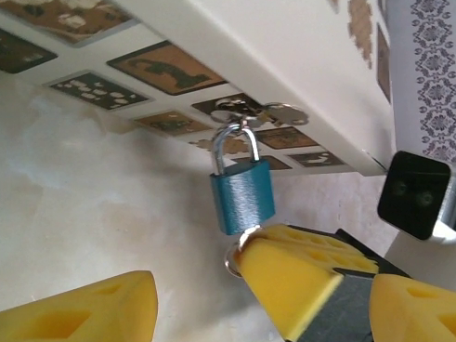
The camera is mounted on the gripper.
How far are the gripper fingertips from the padlock near (242, 187)? Use inches. Reply in plain English.
roughly 2.0 inches
